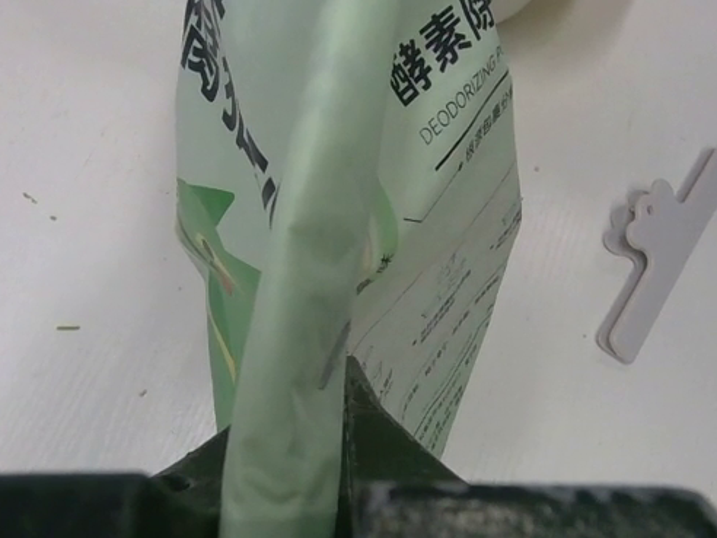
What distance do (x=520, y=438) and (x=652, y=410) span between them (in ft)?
0.237

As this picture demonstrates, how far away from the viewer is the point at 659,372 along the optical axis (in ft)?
1.088

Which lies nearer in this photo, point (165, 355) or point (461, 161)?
point (461, 161)

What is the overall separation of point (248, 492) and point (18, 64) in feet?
1.243

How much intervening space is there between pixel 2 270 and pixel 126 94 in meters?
0.120

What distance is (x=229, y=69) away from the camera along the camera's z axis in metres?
0.133

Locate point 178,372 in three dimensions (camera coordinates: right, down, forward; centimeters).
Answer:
(-9.0, 5.2, 31.3)

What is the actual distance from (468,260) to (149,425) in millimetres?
190

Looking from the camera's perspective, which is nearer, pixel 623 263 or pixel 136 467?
pixel 136 467

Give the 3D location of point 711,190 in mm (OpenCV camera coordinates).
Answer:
(203, -45, 365)

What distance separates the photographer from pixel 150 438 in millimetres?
301

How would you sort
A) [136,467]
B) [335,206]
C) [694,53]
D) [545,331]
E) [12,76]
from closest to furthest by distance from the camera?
[335,206], [136,467], [545,331], [12,76], [694,53]

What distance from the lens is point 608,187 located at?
0.368 metres

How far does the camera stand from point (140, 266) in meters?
0.330

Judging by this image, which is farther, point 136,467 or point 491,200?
point 136,467

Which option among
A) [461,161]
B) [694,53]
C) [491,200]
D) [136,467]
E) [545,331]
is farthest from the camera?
[694,53]

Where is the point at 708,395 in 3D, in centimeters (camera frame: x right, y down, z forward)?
(18.5, 6.7, 33.0)

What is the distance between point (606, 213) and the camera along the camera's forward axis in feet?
1.187

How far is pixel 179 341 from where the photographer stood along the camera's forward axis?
318mm

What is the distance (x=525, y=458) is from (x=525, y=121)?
7.64 inches

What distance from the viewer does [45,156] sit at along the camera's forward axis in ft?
1.139

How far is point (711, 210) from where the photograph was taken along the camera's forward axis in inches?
14.25

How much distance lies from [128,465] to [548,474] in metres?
0.204
